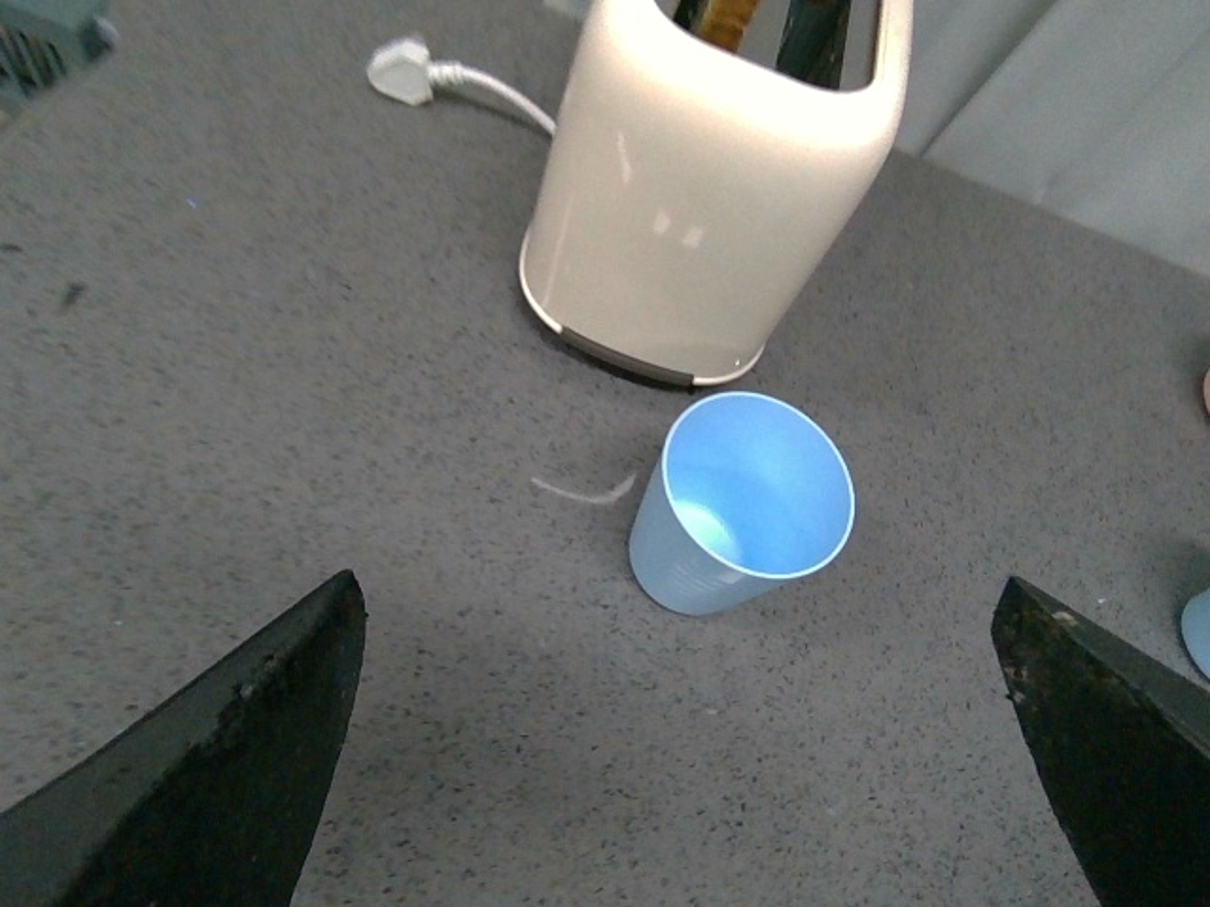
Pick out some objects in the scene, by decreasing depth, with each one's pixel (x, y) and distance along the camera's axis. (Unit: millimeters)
white power plug: [403, 68]; 439 mm
light blue plastic cup: [1195, 615]; 398 mm
light blue plastic cup: [747, 496]; 340 mm
cream utensil holder: [691, 189]; 286 mm

